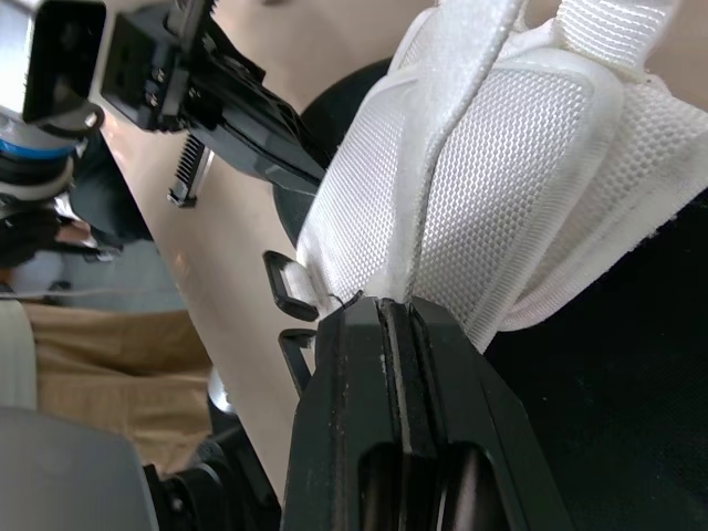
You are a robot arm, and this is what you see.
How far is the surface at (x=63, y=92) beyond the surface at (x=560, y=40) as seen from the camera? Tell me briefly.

3.9 centimetres behind.

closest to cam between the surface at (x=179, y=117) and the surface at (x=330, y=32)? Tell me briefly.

The surface at (x=179, y=117) is closer.

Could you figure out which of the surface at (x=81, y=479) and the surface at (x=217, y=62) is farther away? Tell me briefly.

It's the surface at (x=81, y=479).

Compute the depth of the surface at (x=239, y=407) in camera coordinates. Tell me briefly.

The camera is 23.3 centimetres from the surface at (x=239, y=407).

